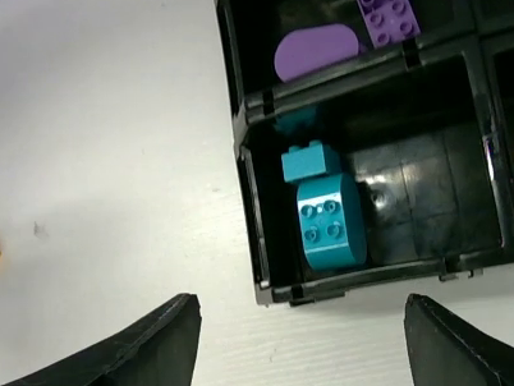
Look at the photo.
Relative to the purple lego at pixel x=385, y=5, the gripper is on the left.
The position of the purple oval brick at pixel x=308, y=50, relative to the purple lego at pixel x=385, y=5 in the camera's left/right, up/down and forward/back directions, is 51 mm to the left, 28 mm down and 8 mm forward.
